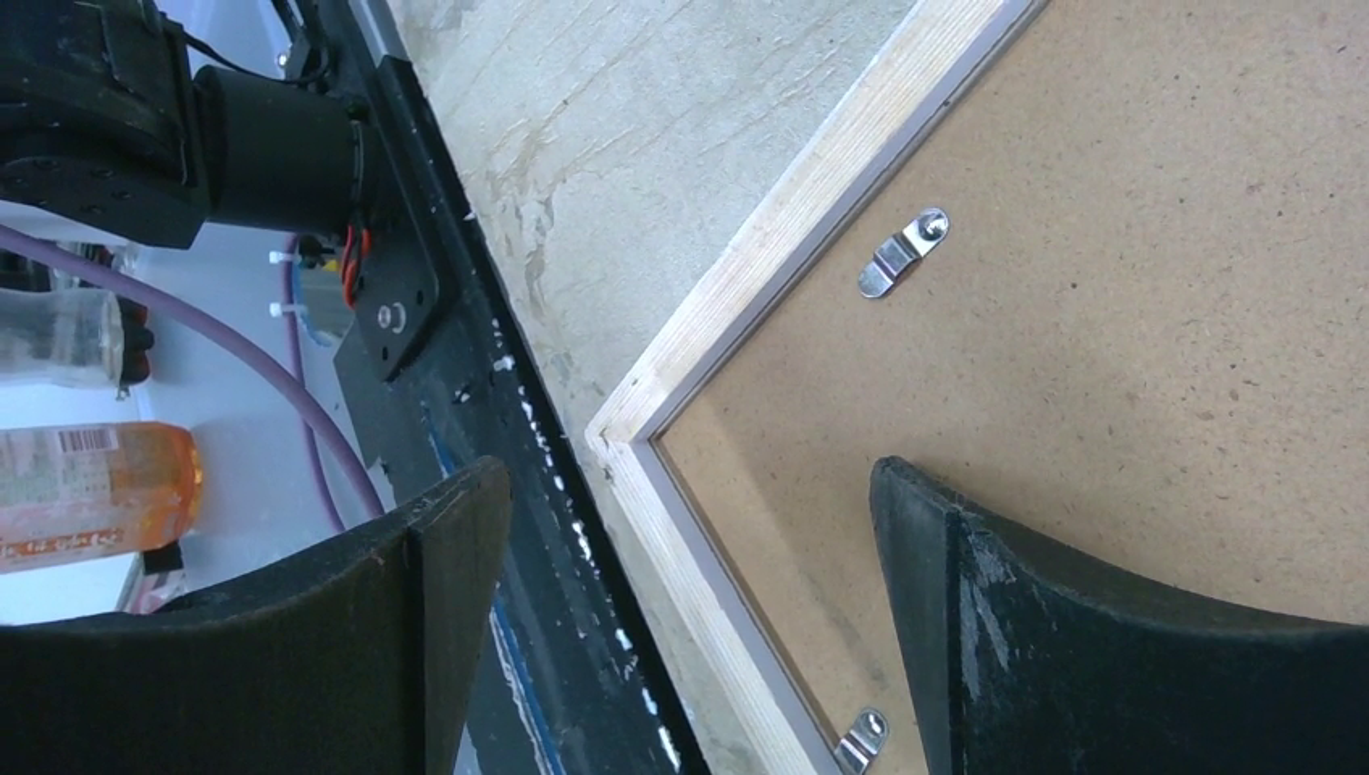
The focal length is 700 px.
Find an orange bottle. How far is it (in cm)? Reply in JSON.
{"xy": [102, 483], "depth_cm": 49.7}
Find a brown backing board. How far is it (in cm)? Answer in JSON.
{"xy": [1109, 364], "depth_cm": 12.5}
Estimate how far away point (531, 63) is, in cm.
25.1
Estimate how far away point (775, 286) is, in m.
0.167
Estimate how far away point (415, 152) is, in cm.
30.4
